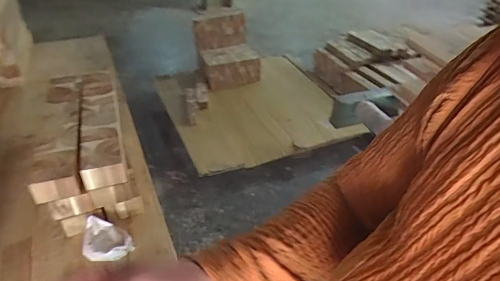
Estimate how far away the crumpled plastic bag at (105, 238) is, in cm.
60.4
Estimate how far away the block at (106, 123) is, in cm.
71.7
